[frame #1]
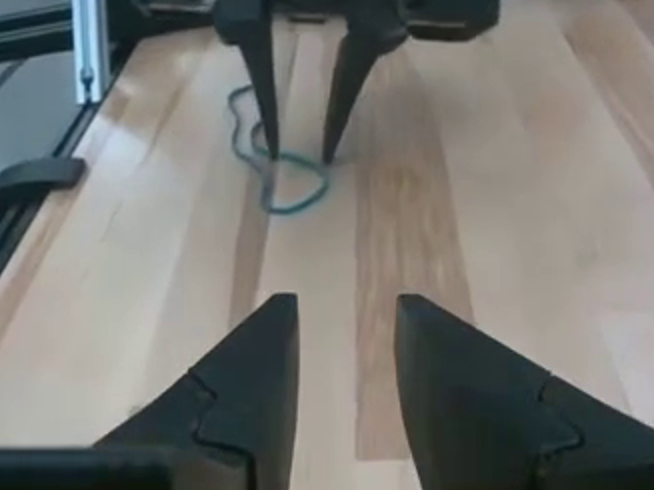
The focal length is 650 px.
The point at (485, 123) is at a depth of 0.358 m.
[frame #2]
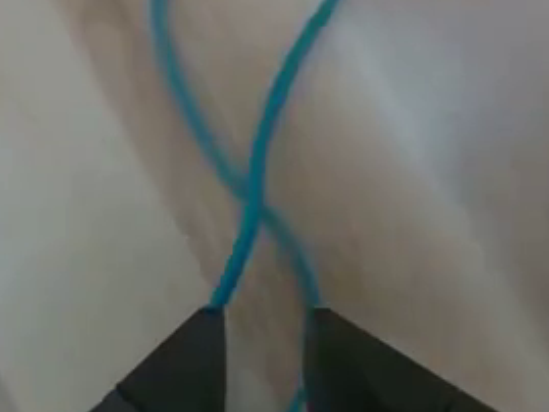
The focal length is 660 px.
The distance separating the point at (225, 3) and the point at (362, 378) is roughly 0.071 m.
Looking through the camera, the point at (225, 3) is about 0.118 m away.
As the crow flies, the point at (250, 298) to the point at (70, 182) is 0.039 m.
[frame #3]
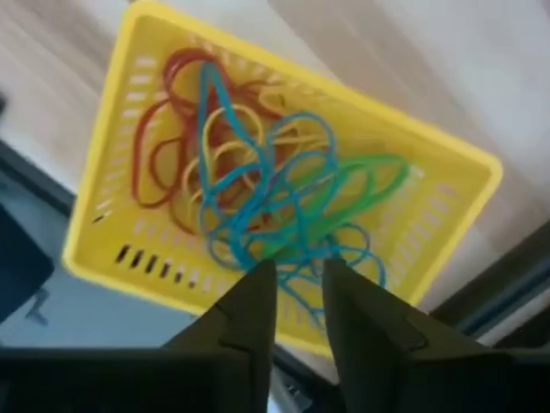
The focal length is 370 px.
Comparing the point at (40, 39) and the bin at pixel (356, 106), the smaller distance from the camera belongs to the bin at pixel (356, 106).
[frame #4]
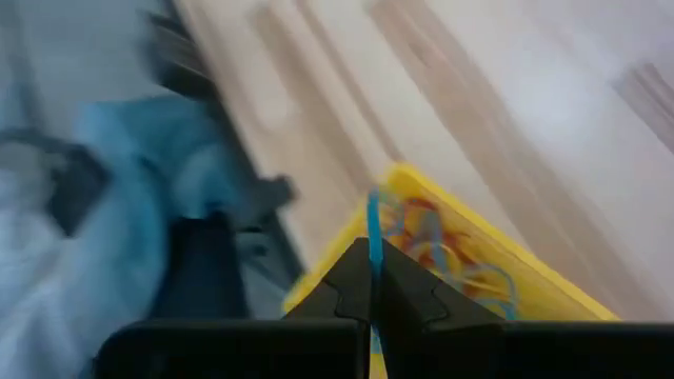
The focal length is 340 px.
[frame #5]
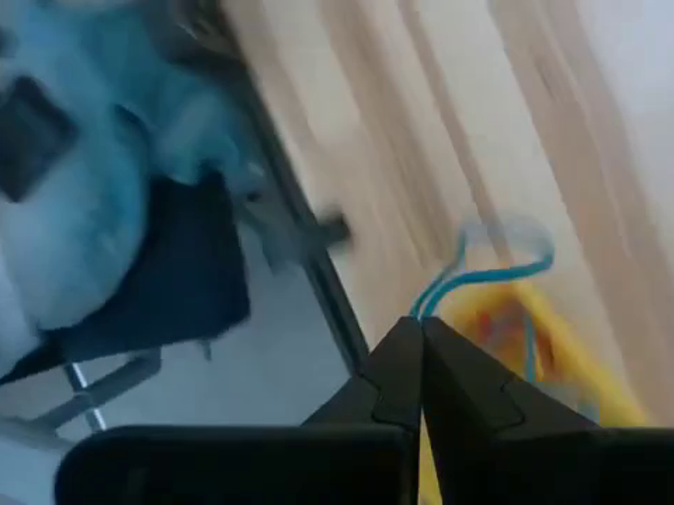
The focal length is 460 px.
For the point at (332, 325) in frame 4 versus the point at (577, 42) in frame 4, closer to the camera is the point at (332, 325) in frame 4.
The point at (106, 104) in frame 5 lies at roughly 0.485 m from the camera.
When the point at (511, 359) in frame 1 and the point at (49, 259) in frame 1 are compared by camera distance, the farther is the point at (49, 259) in frame 1.
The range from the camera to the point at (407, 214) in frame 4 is 0.220 m.
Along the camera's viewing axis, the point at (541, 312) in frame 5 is 0.249 m out.
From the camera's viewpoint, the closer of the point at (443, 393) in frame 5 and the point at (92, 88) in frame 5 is the point at (443, 393) in frame 5.
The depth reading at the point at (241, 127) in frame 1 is 0.400 m.
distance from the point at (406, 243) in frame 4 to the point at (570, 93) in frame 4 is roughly 0.137 m
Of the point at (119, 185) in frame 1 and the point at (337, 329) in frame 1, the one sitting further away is the point at (119, 185) in frame 1.
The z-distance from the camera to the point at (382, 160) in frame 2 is 0.116 m.
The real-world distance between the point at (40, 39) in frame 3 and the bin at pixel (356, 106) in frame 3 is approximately 0.152 m.
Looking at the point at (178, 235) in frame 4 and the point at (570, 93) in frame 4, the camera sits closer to the point at (570, 93) in frame 4.
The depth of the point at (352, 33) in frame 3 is 0.181 m.
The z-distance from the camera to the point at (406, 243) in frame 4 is 0.224 m.
